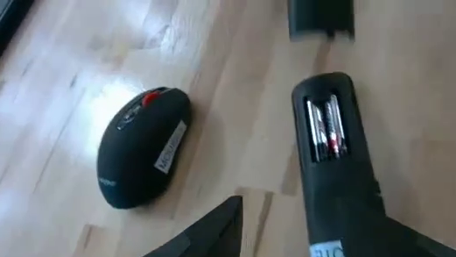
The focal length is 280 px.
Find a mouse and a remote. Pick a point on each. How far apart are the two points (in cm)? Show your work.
Mouse: at (143, 144), depth ~ 20.3 cm
Remote: at (332, 175), depth ~ 15.9 cm
Offset across the image ~ 12.6 cm
Depth offset = 20.3 - 15.9 = 4.4 cm
Total distance = sqrt(offset across the image**2 + depth offset**2) = sqrt(12.6**2 + 4.4**2) = 13.3 cm
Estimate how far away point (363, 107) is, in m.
0.188
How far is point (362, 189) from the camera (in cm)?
15.3
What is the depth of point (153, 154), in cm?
20.6
